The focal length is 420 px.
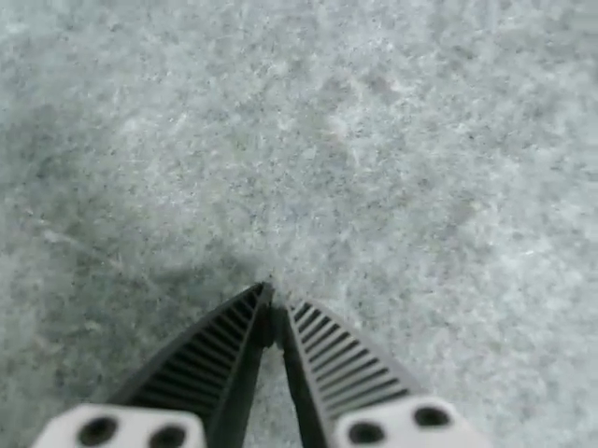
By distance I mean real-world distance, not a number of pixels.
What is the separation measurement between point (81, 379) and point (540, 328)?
150mm

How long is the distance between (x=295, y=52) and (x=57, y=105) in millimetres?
89

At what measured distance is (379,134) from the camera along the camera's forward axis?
14.2 cm

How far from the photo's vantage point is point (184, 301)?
14.2 centimetres

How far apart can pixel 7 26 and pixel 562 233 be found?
0.700 feet

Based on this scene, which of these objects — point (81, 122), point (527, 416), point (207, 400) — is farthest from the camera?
point (81, 122)

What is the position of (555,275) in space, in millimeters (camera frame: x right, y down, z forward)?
(80, 16, 132)

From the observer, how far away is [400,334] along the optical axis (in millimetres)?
134

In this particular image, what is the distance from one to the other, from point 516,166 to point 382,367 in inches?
3.42

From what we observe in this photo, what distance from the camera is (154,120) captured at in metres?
0.151

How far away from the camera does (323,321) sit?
10.6 centimetres

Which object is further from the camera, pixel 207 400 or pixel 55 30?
pixel 55 30

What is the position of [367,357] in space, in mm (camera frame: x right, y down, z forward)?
(15, 29, 91)

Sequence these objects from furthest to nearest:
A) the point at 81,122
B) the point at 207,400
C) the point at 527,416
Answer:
the point at 81,122
the point at 527,416
the point at 207,400

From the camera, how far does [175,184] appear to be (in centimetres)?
14.7

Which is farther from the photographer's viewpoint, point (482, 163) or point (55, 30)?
point (55, 30)

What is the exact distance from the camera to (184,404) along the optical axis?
80 millimetres

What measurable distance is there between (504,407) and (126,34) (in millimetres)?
180

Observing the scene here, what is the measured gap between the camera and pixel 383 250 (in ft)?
0.452

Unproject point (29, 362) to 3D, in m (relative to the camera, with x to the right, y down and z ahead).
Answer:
(-0.093, 0.048, 0.145)

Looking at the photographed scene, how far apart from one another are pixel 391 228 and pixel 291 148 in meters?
0.043

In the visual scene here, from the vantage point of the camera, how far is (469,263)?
0.135m

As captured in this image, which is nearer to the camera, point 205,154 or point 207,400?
point 207,400
